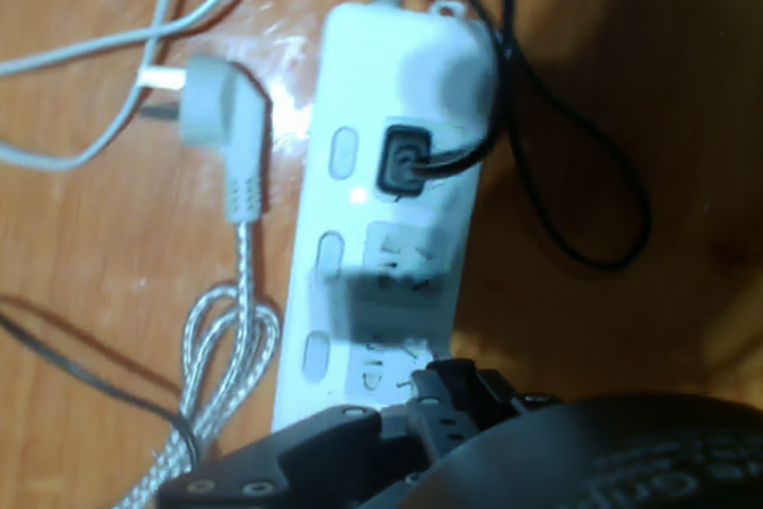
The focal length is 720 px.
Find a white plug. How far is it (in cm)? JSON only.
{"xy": [222, 107], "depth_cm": 28.2}
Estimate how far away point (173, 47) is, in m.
0.31
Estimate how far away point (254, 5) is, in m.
0.31
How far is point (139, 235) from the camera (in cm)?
32.4
